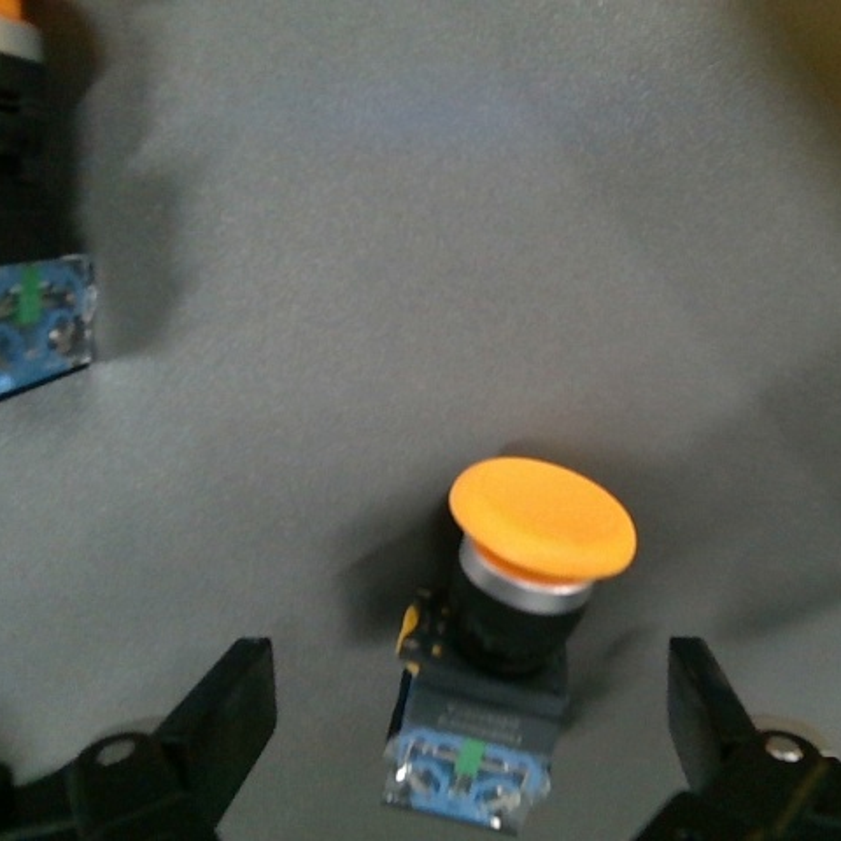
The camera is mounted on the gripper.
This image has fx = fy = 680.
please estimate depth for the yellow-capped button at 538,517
13.8 cm
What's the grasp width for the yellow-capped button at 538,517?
3.7 cm
